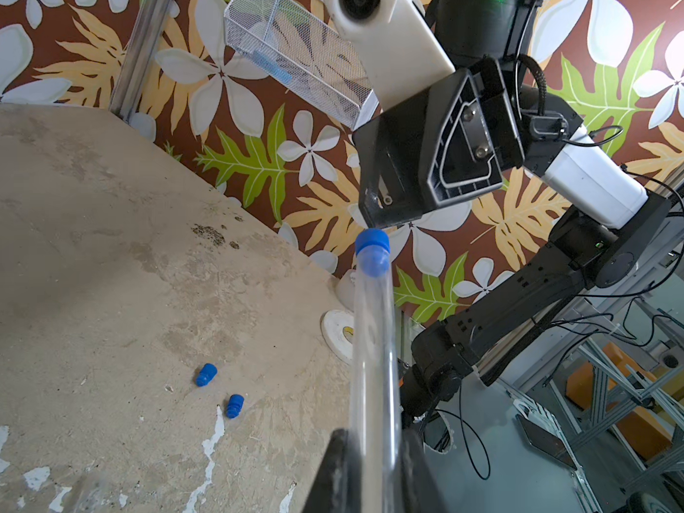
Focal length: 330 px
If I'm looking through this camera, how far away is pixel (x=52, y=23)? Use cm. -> Close to 57.7 cm.
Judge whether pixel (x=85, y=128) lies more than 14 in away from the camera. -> yes
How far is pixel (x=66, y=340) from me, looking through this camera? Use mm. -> About 341 mm from the camera.
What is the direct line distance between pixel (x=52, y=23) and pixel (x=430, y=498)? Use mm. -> Approximately 800 mm.
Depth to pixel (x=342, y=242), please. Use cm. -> Depth: 80.1 cm.
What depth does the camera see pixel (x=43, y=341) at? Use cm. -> About 33.0 cm from the camera.
